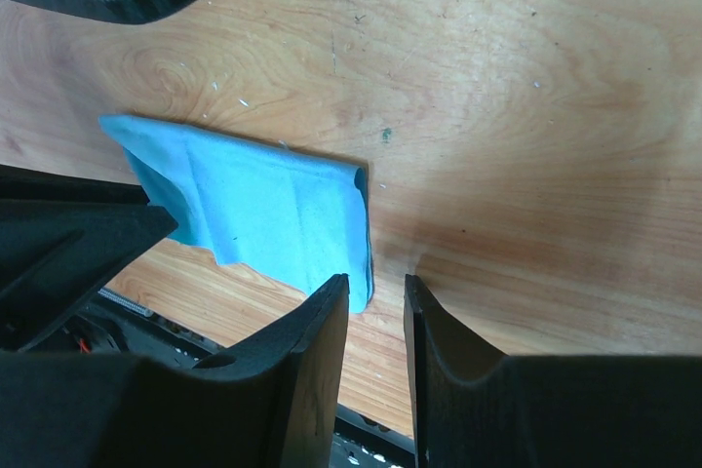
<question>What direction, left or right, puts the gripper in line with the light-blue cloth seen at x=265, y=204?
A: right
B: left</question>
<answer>B</answer>
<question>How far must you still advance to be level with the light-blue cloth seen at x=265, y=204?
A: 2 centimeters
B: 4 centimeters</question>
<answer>B</answer>
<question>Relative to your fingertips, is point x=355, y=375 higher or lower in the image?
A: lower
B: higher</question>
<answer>A</answer>
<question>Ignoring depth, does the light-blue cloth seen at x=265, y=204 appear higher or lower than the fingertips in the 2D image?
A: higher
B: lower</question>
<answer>A</answer>
